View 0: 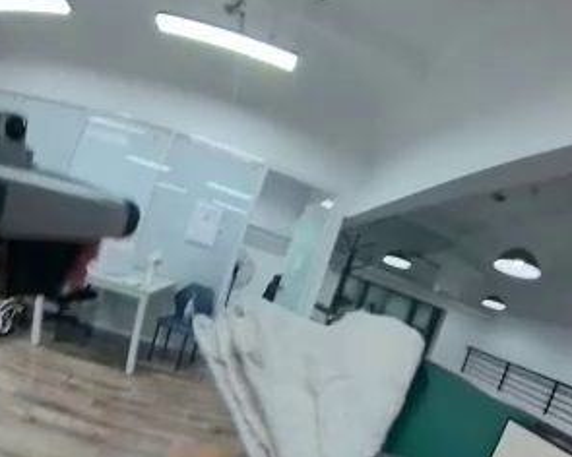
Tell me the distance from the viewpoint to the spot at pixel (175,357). Approximately 8.5 feet.
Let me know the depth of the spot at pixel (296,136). Approximately 11.1 feet.
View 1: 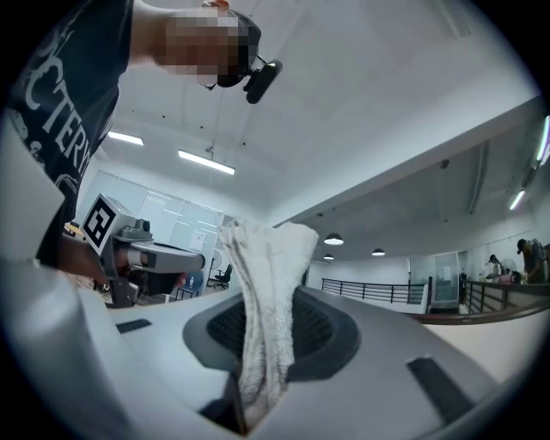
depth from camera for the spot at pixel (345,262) Approximately 23.3 feet.
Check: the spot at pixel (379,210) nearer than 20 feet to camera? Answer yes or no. Yes.
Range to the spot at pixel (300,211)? Approximately 6.8 feet.
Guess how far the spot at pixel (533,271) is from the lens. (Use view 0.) Approximately 8.1 feet.
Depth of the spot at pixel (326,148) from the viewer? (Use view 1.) Approximately 6.2 feet.
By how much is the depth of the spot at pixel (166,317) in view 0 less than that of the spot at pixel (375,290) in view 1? 8.1 feet.
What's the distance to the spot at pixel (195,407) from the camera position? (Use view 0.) Approximately 5.9 feet.
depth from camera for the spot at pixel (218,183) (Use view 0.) Approximately 10.5 feet.
